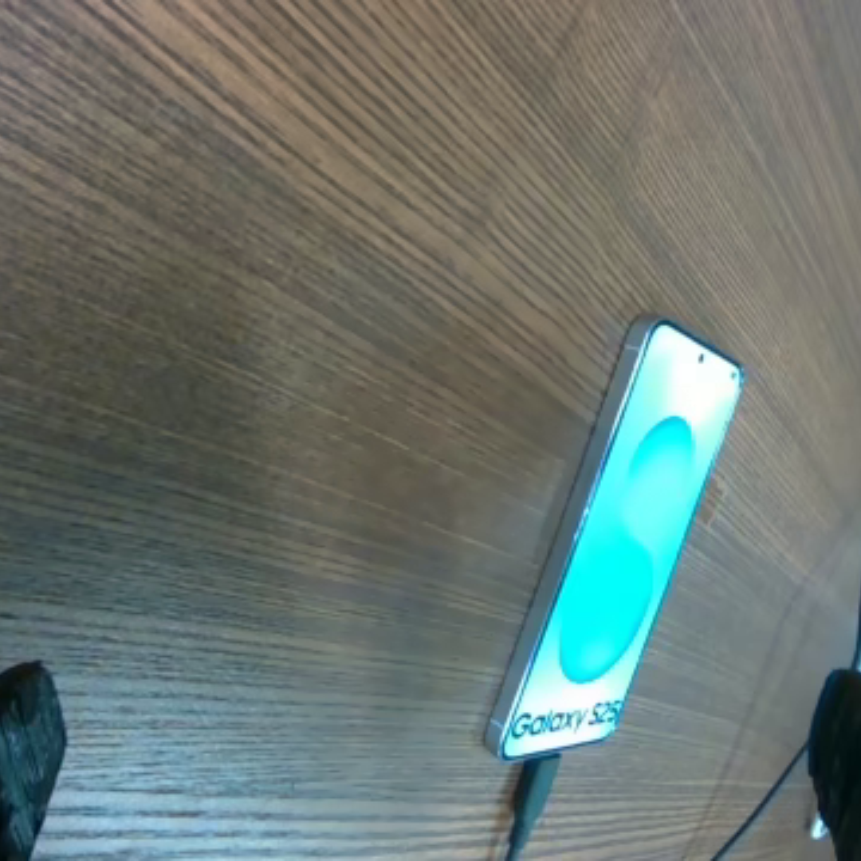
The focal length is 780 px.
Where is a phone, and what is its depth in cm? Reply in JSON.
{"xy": [673, 395], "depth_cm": 24.8}
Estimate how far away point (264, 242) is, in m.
0.14
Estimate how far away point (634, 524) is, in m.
0.25
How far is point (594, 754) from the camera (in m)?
0.30
